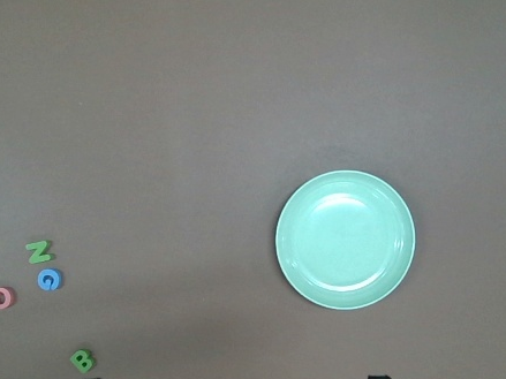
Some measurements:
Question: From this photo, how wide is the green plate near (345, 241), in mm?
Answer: That'd be about 201 millimetres.

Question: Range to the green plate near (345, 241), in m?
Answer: Roughly 0.650 metres from the viewpoint.

